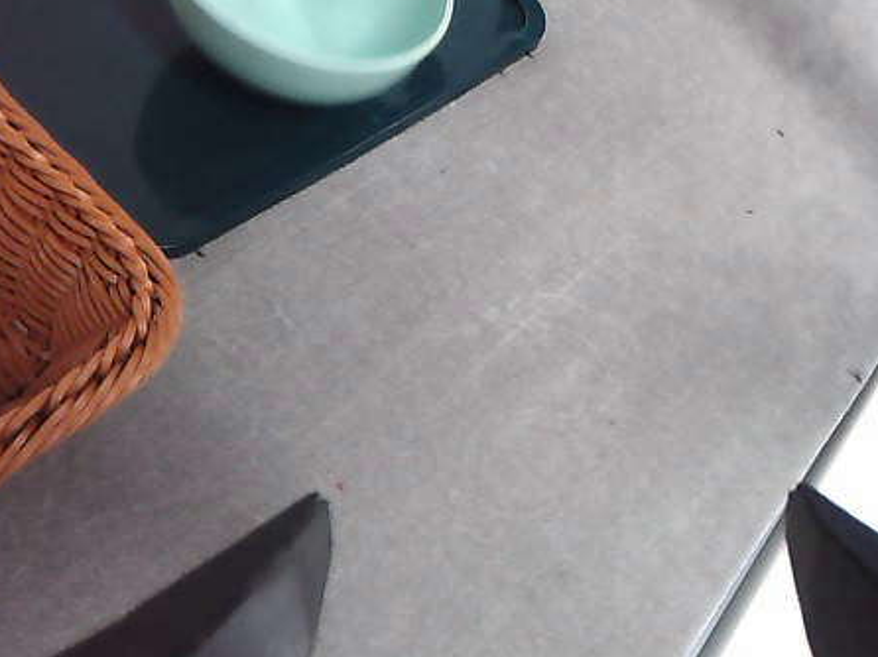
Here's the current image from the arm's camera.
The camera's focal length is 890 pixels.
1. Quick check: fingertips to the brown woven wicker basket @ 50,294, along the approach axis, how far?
I'd say 18 centimeters.
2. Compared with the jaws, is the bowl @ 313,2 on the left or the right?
Confirmed: left.
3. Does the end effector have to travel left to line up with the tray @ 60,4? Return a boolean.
True
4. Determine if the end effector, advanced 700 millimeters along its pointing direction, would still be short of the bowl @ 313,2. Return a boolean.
False
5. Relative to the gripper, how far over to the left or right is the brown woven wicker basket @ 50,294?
Probably 17 centimeters to the left.
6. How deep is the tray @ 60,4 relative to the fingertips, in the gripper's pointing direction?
Roughly 30 centimeters.
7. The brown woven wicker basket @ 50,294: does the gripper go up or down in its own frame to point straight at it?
Shift down.
